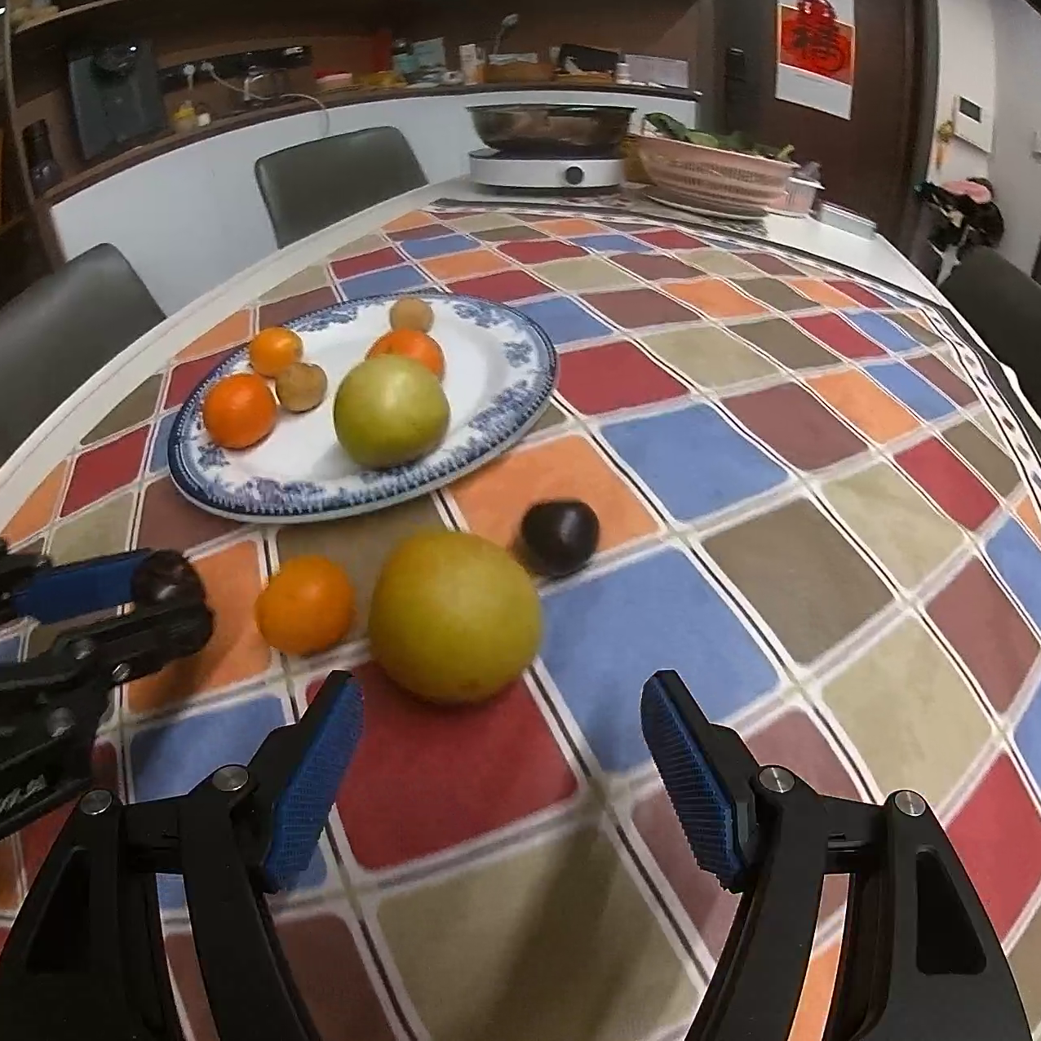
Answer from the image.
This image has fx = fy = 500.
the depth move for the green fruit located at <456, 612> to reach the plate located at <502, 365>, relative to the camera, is farther
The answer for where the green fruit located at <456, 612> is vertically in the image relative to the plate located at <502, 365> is down.
